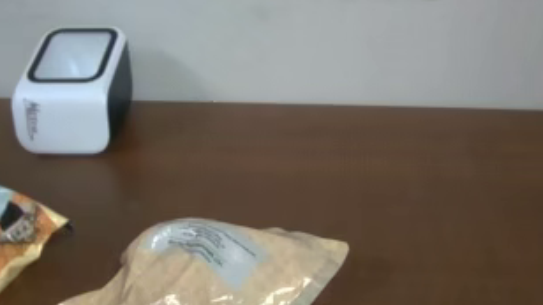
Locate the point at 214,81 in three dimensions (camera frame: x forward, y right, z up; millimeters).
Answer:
(635, -63, 78)

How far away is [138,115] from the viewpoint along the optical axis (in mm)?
618

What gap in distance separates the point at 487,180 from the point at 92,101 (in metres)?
0.35

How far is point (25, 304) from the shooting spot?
0.36m

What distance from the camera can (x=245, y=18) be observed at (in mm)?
597

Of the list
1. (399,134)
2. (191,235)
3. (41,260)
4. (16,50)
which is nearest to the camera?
(191,235)

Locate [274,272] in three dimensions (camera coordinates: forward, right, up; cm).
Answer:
(33.3, 0.2, -7.0)

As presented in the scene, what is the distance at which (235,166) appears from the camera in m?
0.51

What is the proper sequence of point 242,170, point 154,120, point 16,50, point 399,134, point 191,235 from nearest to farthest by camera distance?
point 191,235, point 242,170, point 399,134, point 154,120, point 16,50

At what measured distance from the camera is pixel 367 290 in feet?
1.18

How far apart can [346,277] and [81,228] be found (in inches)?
7.96

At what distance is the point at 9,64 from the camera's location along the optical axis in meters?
0.65

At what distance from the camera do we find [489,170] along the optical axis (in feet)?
1.62

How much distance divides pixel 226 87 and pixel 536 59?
32.5cm

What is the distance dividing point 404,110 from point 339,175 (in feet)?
0.52

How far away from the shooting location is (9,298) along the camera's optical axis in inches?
14.28

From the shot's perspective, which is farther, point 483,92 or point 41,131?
point 483,92

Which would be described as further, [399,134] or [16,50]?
[16,50]

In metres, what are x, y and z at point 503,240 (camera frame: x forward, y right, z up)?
(0.403, 0.164, -0.063)

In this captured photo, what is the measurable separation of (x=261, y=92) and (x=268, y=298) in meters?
0.34

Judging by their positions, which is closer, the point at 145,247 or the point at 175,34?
the point at 145,247

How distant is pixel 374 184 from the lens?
47.8 cm
